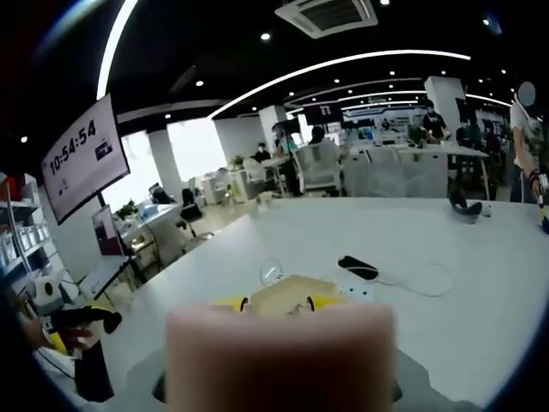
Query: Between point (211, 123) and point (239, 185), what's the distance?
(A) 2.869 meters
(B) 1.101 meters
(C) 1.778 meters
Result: (A) 2.869 meters
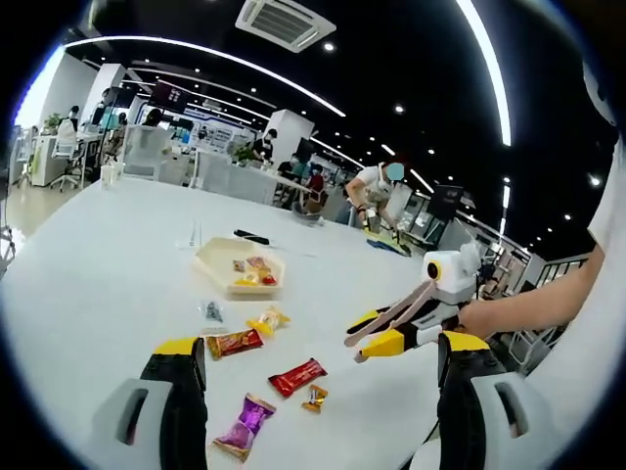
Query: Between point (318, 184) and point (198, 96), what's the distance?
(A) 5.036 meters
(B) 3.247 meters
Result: (A) 5.036 meters
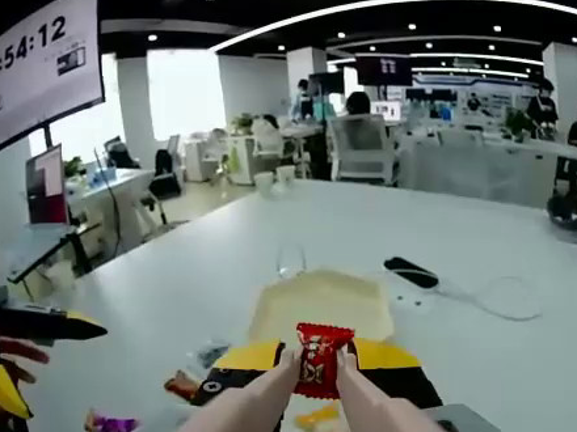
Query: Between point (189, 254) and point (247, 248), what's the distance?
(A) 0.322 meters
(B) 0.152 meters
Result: (B) 0.152 meters
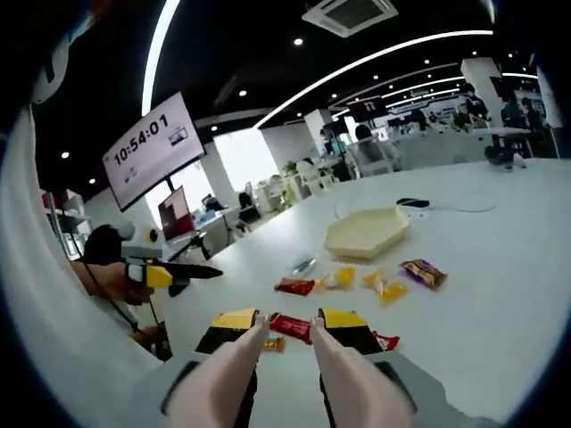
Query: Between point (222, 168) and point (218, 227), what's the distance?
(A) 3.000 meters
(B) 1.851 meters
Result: (A) 3.000 meters
